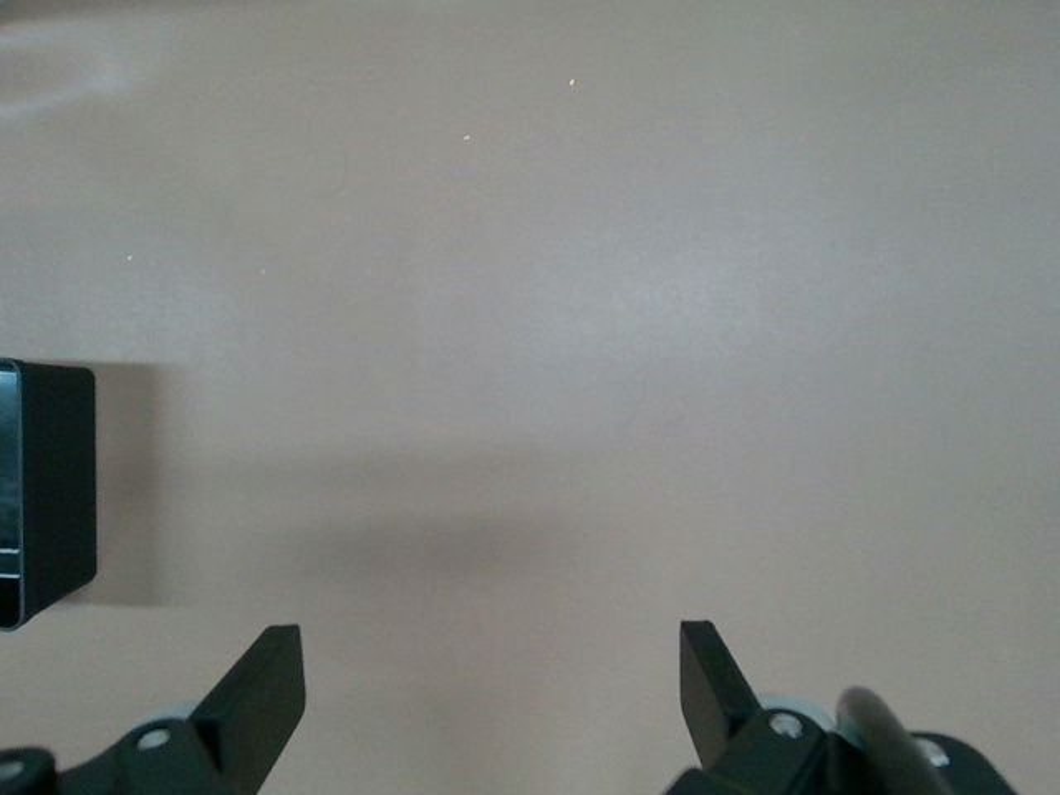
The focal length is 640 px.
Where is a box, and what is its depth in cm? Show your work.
Pixel: (47, 489)
Endpoints: (48, 365), (48, 607)
Apparent size = 607 - 365 = 242 px
True size ≈ 22.5 cm
Distance = focal length · true size / apparent size = 640 · 22.5 / 242 = 59.5 cm
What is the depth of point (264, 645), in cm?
14.5
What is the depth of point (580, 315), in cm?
62.2
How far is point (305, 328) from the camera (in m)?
0.637
